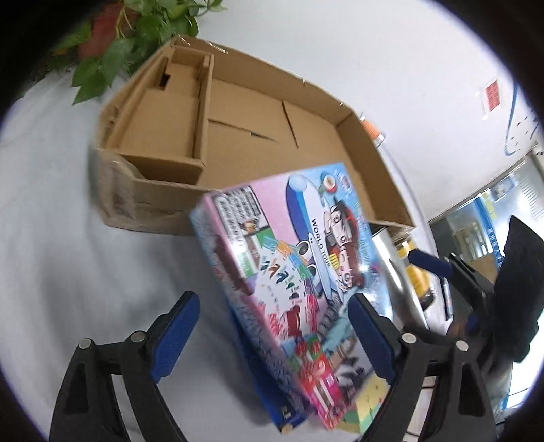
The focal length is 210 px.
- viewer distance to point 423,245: 19.2 inches
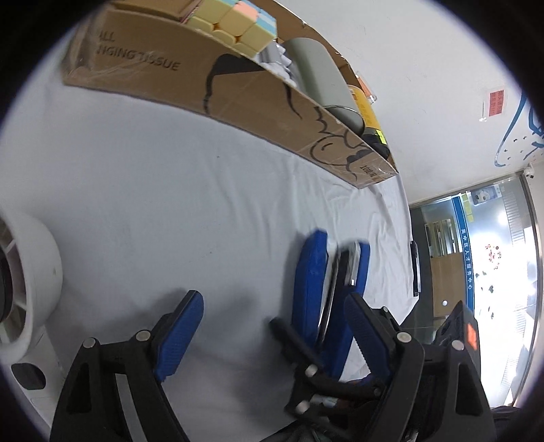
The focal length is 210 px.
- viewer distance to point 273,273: 6.3 inches
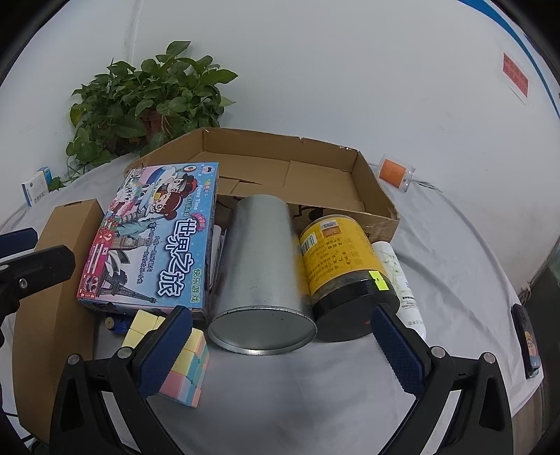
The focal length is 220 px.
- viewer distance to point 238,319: 5.1 inches
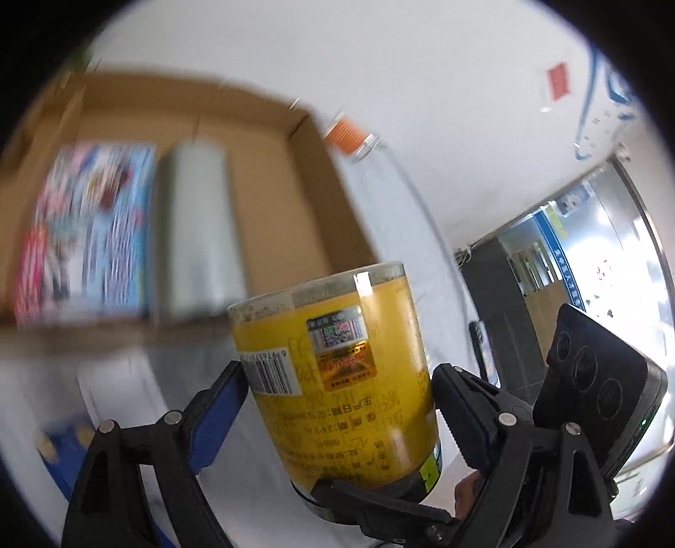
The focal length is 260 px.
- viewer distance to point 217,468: 6.4 inches
